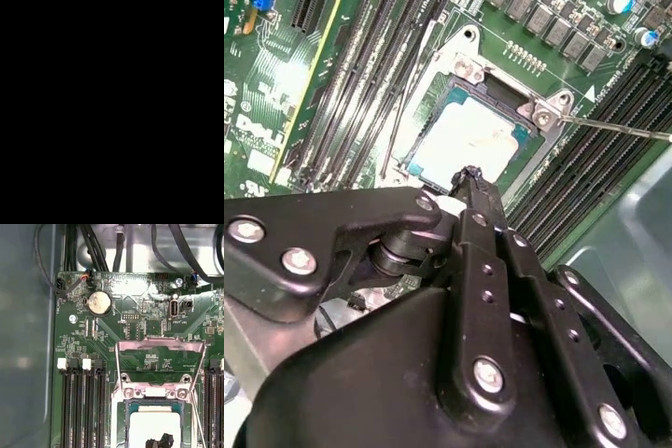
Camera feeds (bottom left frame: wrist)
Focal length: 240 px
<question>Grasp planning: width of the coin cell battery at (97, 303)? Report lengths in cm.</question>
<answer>2.2 cm</answer>
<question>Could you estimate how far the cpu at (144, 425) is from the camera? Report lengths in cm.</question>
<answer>20.4 cm</answer>
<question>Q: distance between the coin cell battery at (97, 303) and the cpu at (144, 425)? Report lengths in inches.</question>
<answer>4.5 in</answer>
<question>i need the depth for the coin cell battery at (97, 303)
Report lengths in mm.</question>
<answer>211 mm</answer>
